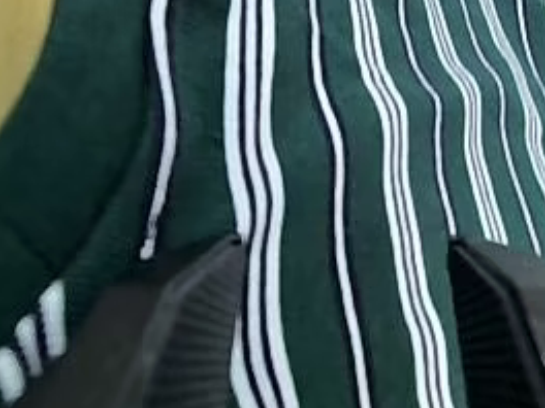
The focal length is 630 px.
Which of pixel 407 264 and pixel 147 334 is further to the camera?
pixel 407 264

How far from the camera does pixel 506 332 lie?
69 millimetres

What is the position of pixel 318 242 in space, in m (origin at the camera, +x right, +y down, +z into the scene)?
(0.010, 0.008, 0.129)

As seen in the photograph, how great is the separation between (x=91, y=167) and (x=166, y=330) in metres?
0.045

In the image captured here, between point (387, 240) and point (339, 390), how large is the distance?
37mm

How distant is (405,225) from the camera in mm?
148

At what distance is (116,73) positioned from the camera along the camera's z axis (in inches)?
4.49

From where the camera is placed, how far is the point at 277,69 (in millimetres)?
139

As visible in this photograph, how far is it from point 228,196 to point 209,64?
28 mm

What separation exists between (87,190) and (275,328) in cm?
4.3

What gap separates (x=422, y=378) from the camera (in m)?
0.132

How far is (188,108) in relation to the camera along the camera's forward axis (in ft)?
0.392

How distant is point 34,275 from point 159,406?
0.123 feet

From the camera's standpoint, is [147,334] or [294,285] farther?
[294,285]

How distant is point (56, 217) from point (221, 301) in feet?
0.100

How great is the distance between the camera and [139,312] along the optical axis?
0.235 ft

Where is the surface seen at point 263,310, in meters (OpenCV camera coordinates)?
(-0.002, 0.020, 0.118)

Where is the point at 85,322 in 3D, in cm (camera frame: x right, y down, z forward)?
(-2.1, 1.4, 7.2)

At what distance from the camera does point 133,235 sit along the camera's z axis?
0.104 meters

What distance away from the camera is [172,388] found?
2.71 inches
